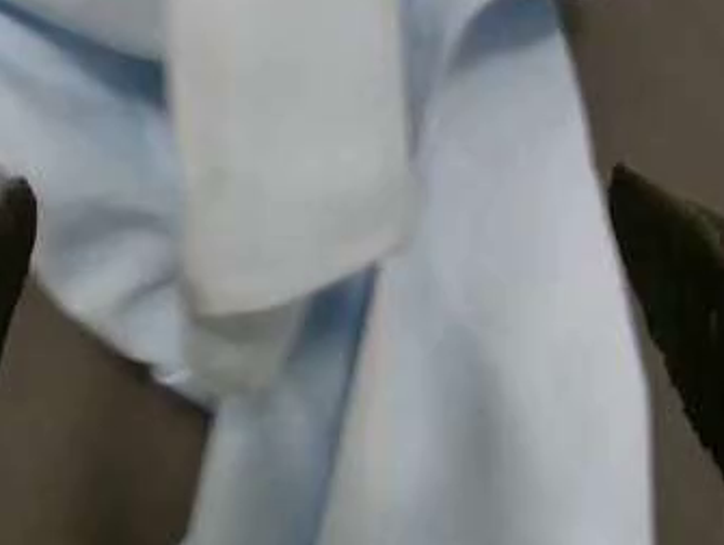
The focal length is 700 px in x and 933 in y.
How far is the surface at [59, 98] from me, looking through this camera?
~0.188 m
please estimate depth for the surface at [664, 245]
~0.111 m
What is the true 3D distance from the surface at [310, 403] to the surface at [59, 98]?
~0.096 m
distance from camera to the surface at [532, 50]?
~0.246 m
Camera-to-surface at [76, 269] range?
~0.188 m
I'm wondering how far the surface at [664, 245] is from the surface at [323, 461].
~0.112 m
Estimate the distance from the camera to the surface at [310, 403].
~0.202 m
